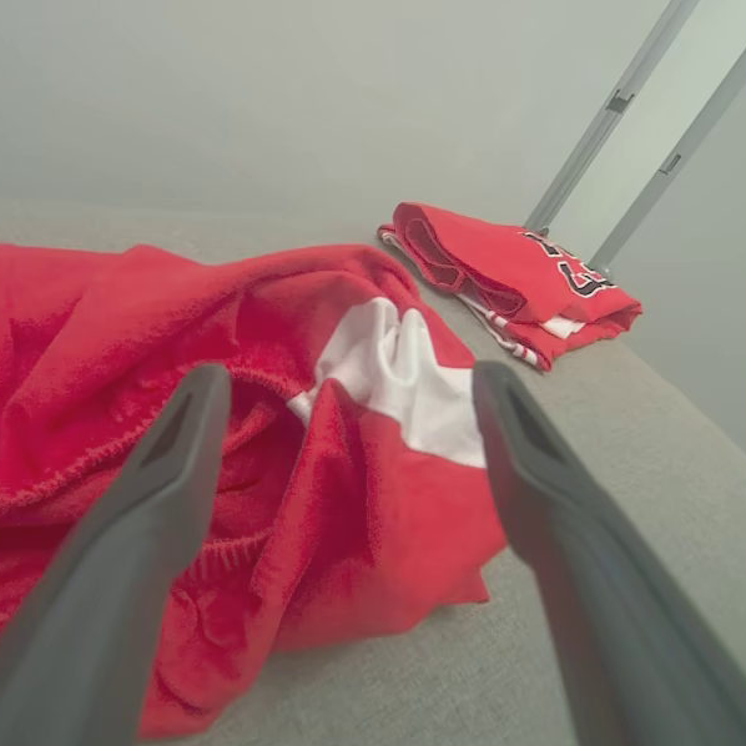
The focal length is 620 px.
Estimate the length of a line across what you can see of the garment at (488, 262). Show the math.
True size ~ 18.8 cm
Endpoints: (407, 202), (594, 341)
Size in pixels = sqrt((594 - 407)**2 + (341 - 202)**2) = 233 px
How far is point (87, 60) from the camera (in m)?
0.551
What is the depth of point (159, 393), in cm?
17.8
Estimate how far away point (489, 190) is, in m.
0.988
